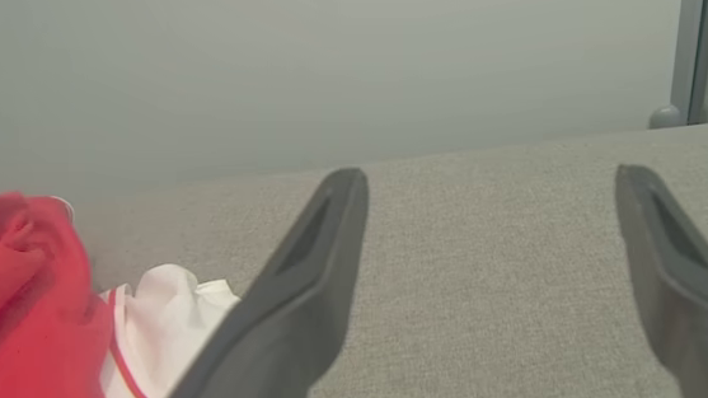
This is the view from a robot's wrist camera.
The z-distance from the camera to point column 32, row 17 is 69.5 centimeters.
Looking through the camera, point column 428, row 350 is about 31.3 centimeters away.
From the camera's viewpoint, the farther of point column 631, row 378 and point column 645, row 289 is point column 631, row 378.
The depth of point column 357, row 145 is 77.2 centimeters.
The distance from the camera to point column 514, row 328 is 31.1 centimeters.
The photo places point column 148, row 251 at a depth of 44.1 centimeters.
